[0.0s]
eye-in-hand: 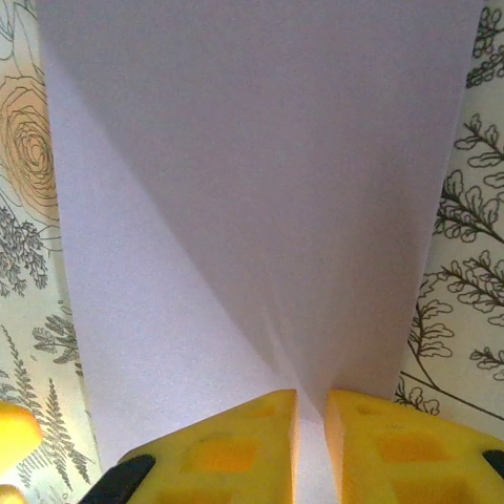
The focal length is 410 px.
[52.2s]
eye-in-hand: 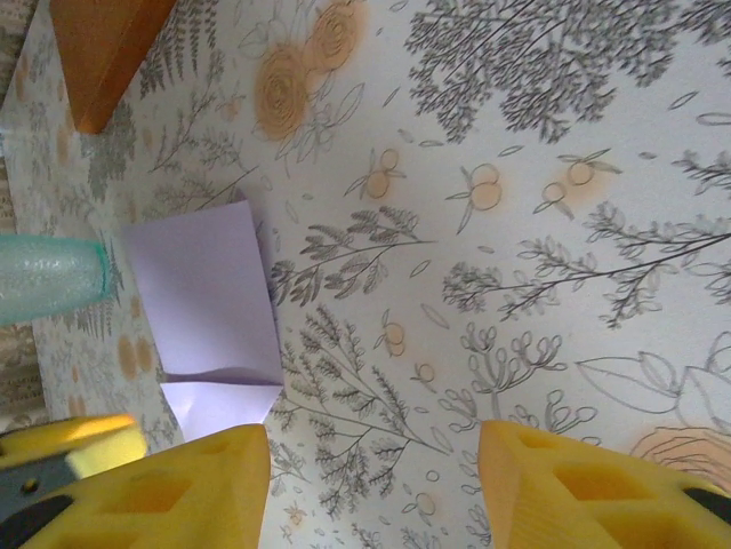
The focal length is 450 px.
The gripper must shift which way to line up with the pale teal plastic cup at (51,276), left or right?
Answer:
left
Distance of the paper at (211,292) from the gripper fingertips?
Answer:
roughly 18.6 cm
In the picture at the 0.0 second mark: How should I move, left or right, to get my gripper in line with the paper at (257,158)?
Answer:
left
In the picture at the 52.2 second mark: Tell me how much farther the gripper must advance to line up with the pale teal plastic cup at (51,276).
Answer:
roughly 25.8 cm
